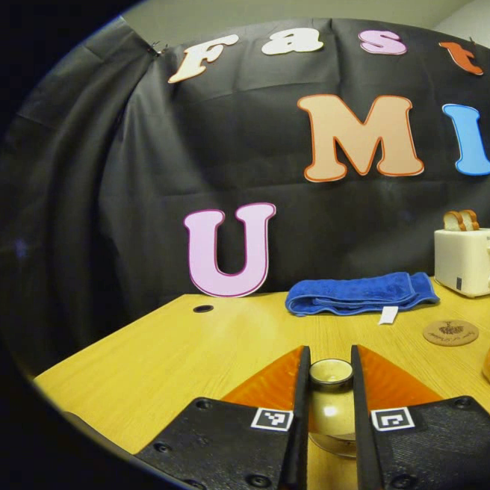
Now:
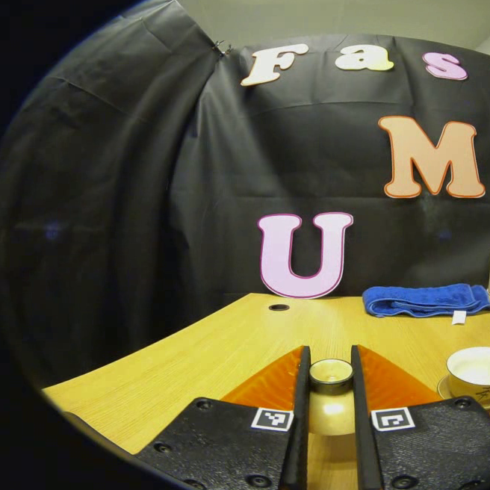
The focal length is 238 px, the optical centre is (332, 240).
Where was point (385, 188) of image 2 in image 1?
[305, 172]
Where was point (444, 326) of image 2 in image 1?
[368, 326]
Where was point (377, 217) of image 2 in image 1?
[302, 205]
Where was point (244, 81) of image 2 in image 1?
[171, 78]
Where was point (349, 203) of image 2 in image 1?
[271, 192]
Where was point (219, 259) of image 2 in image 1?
[151, 263]
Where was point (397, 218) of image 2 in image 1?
[323, 204]
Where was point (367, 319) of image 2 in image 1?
[287, 319]
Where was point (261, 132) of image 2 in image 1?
[183, 127]
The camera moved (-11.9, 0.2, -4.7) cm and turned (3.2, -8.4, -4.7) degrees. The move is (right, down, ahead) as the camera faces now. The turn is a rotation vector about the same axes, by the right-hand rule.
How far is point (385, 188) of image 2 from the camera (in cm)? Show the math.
In image 1: (305, 172)
Lens distortion: too large to triangulate
Depth by eye ≈ 67.6 cm
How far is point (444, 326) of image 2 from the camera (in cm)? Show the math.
In image 1: (368, 326)
Lens distortion: too large to triangulate
Depth by eye ≈ 41.1 cm
